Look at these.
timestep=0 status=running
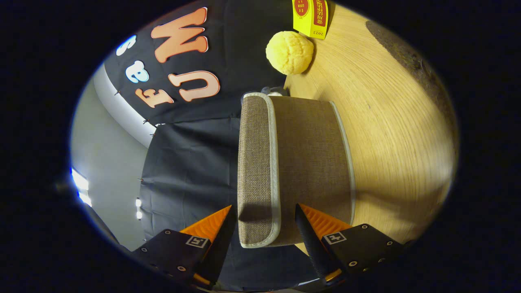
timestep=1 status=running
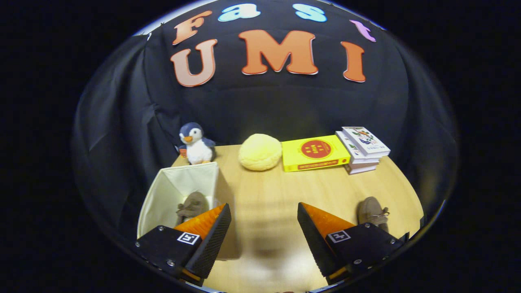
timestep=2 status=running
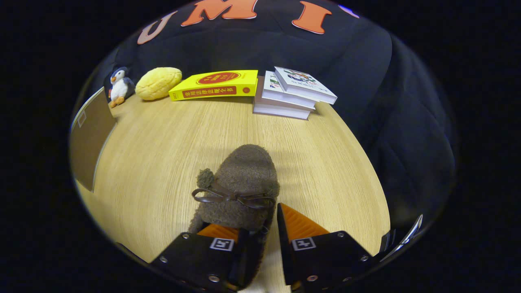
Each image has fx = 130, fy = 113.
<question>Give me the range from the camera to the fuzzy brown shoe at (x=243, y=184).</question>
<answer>0.125m</answer>
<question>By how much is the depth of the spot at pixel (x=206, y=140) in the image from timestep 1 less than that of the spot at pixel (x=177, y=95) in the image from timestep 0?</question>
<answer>0.217m</answer>
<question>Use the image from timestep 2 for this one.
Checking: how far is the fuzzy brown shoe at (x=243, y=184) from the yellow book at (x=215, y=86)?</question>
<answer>0.308m</answer>
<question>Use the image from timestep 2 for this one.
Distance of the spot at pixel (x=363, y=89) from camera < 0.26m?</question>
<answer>no</answer>
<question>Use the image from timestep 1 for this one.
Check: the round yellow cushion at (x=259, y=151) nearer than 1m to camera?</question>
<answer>yes</answer>
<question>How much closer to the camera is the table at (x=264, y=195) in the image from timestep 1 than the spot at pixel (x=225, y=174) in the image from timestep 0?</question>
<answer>0.537m</answer>
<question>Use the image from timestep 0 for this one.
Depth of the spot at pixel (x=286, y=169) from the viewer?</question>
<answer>0.166m</answer>
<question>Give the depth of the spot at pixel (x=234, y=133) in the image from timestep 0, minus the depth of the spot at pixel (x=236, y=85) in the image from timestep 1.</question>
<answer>0.488m</answer>
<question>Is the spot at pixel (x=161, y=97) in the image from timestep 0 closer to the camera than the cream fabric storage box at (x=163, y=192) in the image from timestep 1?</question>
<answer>no</answer>
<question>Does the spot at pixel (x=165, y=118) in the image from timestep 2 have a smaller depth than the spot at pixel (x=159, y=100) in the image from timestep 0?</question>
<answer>yes</answer>
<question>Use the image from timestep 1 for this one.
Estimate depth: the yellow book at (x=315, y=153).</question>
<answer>0.500m</answer>
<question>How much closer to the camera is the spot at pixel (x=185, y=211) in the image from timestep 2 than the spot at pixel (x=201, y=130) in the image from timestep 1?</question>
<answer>0.375m</answer>
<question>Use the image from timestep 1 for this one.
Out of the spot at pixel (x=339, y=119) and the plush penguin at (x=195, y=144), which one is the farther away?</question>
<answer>the spot at pixel (x=339, y=119)</answer>
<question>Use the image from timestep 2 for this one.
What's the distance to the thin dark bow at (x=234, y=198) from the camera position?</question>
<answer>0.109m</answer>
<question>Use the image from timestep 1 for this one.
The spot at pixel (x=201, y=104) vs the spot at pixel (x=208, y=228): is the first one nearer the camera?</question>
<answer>no</answer>
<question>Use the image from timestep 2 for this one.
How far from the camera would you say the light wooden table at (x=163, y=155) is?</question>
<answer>0.194m</answer>
